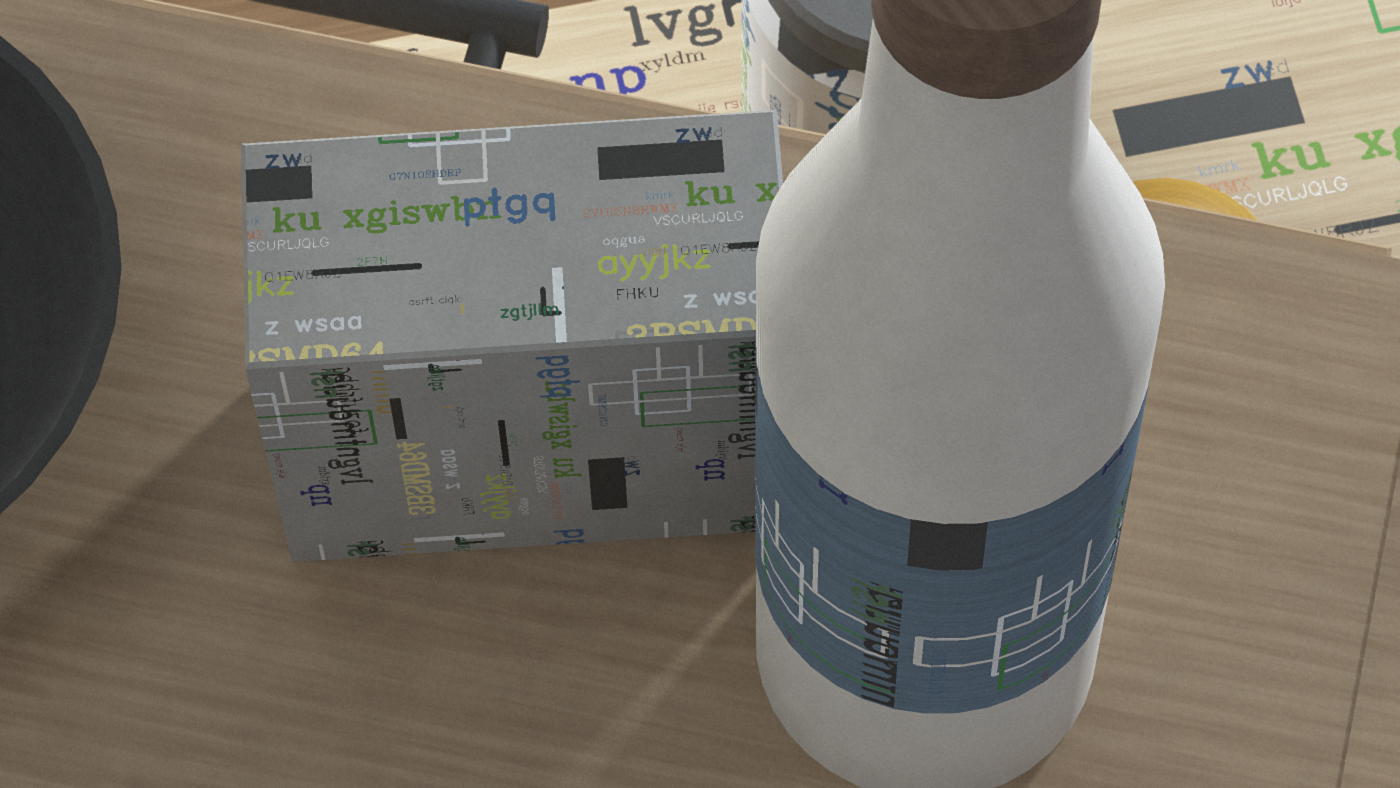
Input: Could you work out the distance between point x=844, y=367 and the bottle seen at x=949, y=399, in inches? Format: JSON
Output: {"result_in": 0.6}
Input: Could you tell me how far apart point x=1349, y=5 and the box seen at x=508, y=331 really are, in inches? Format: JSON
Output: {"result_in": 23.8}
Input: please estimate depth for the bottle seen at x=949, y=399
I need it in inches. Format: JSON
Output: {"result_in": 23.4}
